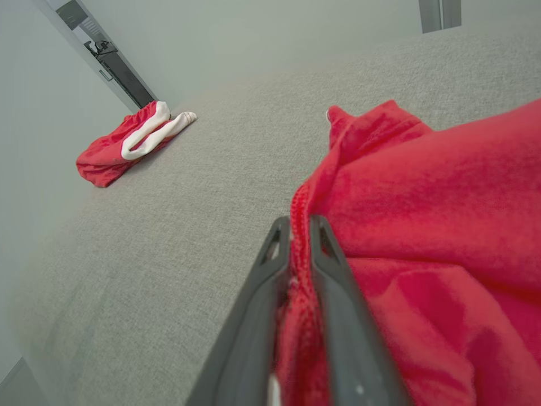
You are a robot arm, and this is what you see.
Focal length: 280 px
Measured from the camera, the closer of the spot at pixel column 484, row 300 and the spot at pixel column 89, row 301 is the spot at pixel column 484, row 300.
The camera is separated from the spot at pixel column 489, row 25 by 235mm.
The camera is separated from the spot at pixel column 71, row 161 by 785mm.
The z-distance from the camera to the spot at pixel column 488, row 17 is 474mm.
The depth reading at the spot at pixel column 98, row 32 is 900mm.
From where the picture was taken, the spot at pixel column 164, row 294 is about 207mm away.
